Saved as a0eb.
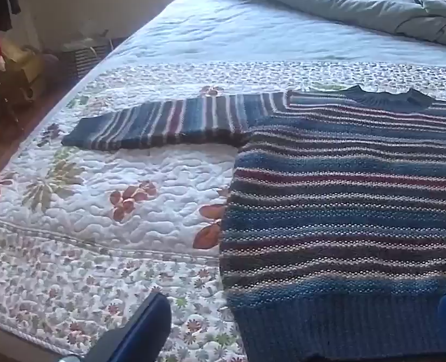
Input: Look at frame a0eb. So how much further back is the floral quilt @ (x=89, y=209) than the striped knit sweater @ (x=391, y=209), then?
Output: 0.094 m
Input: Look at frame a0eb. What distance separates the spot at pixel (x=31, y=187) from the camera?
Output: 0.554 m
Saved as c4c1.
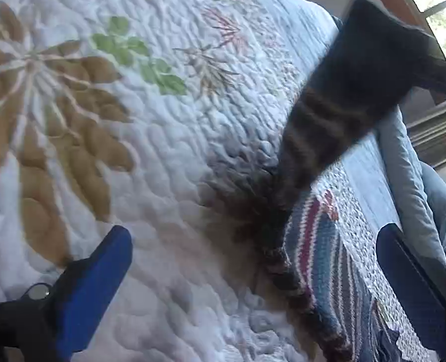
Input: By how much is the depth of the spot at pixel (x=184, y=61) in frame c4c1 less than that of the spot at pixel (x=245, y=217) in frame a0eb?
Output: 0.167 m
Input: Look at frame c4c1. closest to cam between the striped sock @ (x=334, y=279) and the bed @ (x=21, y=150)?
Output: the bed
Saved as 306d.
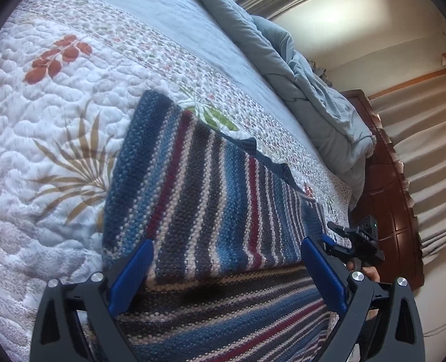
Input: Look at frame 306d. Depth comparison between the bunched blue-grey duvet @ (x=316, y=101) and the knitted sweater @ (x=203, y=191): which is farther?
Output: the bunched blue-grey duvet
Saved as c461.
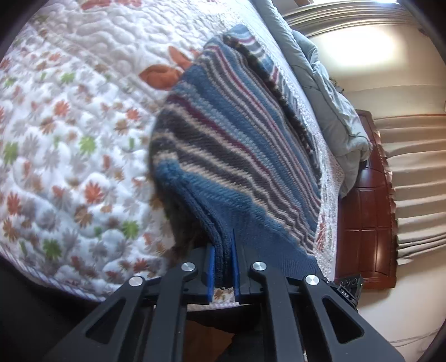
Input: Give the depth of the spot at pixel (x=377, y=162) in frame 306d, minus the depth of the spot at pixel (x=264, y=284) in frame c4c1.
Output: 0.799 m
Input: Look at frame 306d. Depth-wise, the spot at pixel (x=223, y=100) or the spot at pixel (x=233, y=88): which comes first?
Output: the spot at pixel (x=223, y=100)
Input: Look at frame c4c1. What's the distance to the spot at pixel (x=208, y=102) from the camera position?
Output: 0.258 m
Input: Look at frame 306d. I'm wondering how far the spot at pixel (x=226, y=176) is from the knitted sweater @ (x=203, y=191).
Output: 0.041 m
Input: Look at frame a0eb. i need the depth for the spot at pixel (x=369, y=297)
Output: 0.313 m
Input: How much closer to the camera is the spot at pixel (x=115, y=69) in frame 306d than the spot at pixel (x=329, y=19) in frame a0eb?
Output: 0.946 m
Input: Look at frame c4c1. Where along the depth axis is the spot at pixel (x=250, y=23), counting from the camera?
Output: 0.412 m
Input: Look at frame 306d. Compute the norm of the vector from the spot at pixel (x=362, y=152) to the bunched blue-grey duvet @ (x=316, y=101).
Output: 0.462 m
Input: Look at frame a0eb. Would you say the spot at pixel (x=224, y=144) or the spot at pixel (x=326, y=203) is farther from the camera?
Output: the spot at pixel (x=224, y=144)
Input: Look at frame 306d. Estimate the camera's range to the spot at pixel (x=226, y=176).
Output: 0.195 m
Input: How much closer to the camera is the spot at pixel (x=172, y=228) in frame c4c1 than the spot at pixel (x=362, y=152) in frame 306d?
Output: 0.646 m
